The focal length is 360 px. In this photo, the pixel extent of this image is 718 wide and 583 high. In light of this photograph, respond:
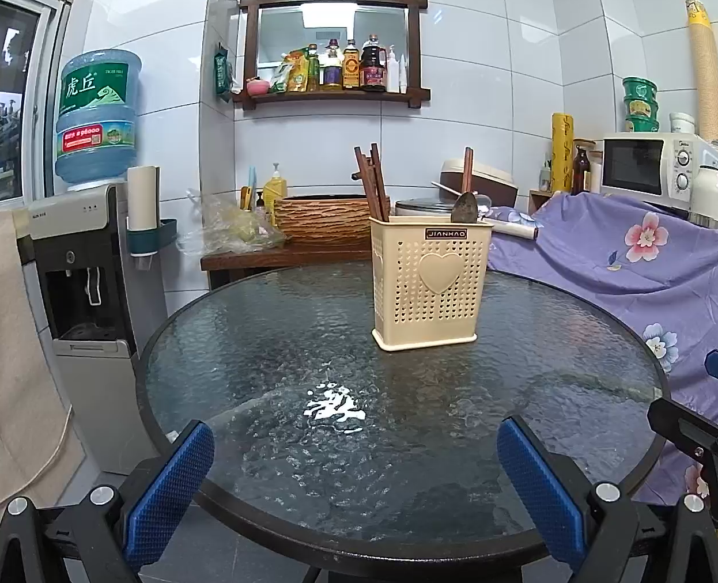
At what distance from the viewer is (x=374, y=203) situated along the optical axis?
421mm

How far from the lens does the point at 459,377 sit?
377mm

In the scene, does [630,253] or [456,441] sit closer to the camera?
[456,441]

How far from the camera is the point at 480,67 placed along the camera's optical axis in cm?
127.2

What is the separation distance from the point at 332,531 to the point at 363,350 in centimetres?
26.4

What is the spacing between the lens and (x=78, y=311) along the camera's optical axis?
2.608 ft

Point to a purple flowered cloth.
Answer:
(664, 271)

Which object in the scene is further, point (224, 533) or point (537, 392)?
point (224, 533)

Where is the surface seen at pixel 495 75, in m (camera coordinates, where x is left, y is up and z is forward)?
(-0.602, 0.977, 1.284)

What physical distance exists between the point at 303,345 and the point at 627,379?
428 millimetres

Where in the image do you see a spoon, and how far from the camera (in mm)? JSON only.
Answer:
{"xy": [465, 207], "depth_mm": 436}

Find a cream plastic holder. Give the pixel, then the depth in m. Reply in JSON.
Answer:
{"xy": [430, 282], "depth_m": 0.412}

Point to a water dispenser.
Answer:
(93, 276)

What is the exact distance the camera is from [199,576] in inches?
26.10

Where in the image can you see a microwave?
(646, 164)

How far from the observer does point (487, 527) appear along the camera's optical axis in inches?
7.31

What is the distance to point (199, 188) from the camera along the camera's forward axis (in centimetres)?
96.9

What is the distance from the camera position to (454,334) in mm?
447

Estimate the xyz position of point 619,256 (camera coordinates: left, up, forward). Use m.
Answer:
(-0.781, 0.121, 0.851)

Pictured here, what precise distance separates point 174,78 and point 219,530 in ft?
4.585

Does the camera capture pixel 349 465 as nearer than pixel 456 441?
Yes

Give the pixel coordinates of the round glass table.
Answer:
(254, 357)

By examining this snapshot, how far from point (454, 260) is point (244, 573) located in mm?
950
